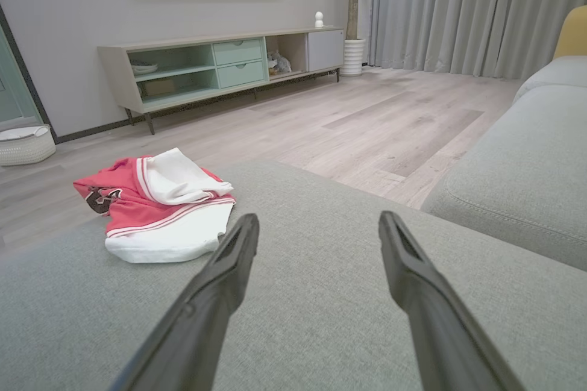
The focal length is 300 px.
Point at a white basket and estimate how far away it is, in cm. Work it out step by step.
Location: (18, 144)
Opposite edges: (16, 128), (20, 165)
Size in the image = sqrt((20 - 16)**2 + (165 - 128)**2) = 37 px
Real size ~ 19.8 cm
Distance from the camera = focal length * real size / size in the image = 300 * 19.8 / 37 = 160.5 cm
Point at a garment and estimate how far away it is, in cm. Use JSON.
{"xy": [161, 210], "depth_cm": 40.8}
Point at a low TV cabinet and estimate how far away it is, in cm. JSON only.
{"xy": [223, 68], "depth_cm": 206.4}
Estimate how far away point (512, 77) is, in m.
2.99
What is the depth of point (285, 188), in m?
0.48
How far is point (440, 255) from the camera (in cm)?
33.2
